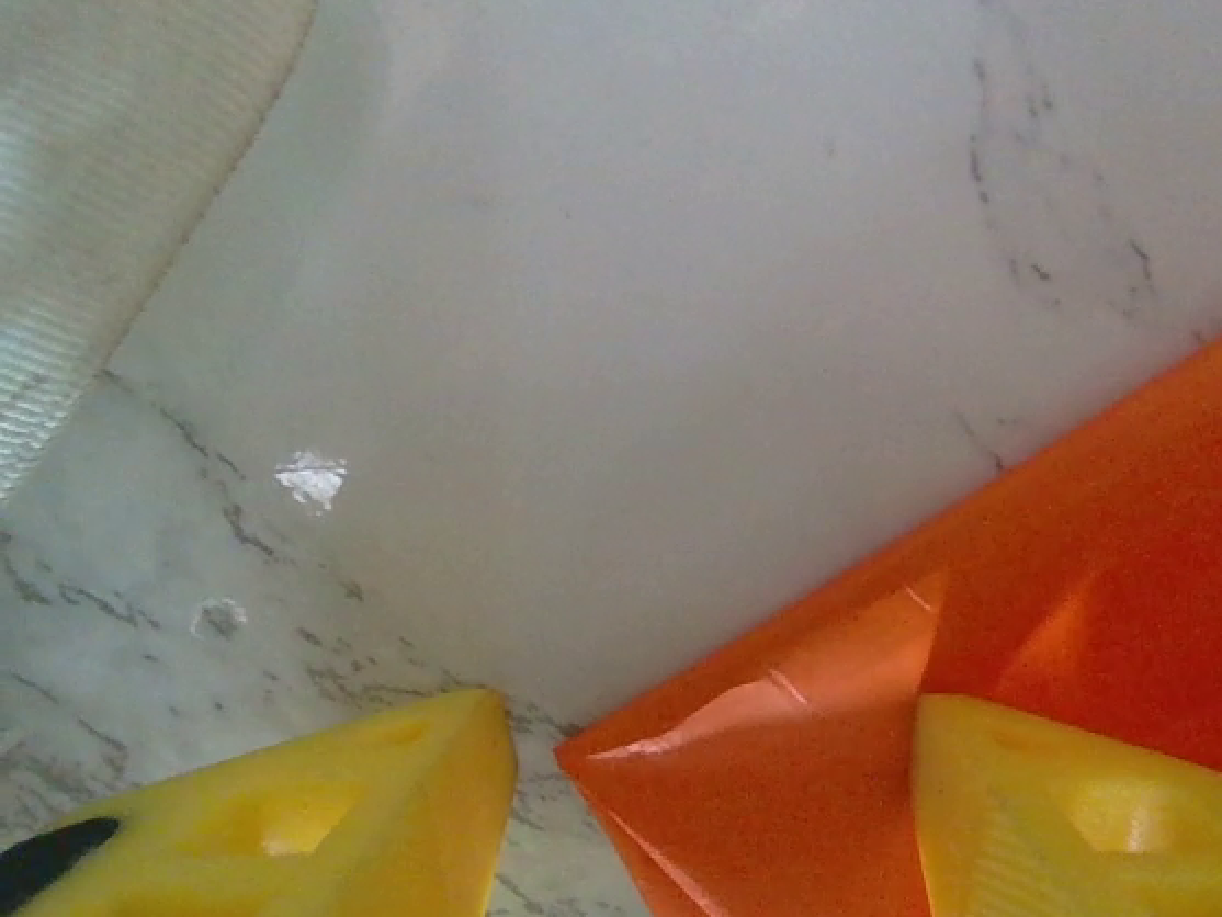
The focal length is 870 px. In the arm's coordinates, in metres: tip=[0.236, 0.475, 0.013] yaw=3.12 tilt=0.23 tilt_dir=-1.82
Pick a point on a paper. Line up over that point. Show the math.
Paper: at (1141, 571)
Spot straight below the gripper: (707, 735)
Gap right in the picture ≈ 0.046 m
Gap up in the picture ≈ 0.019 m
Picture right, in the arm's axes = (cos(yaw), sin(yaw)) = (cos(3.12), sin(3.12)) = (-1.000, 0.022)
Picture up, in the arm's axes = (-sin(yaw), cos(yaw)) = (-0.022, -1.000)
Move = gap right × picture right + gap up × picture up = 0.046 × (-1.000, 0.022) + 0.019 × (-0.022, -1.000) = (-0.046, -0.018) m
New position = tip + move = (0.236, 0.475) + (-0.046, -0.018) = (0.190, 0.457) m
Length of the move = √((-0.046)² + (-0.018)²) = 0.049 m
Lined up already (within 0.02 m)? 0.049 ≥ 0.02, so no
